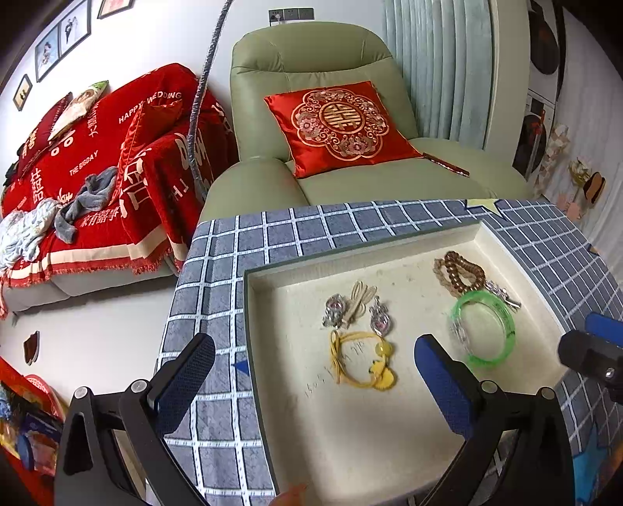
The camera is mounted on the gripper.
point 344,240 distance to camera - 11 inches
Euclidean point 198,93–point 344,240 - 19 inches
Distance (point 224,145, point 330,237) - 41 inches
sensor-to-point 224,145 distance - 41 inches
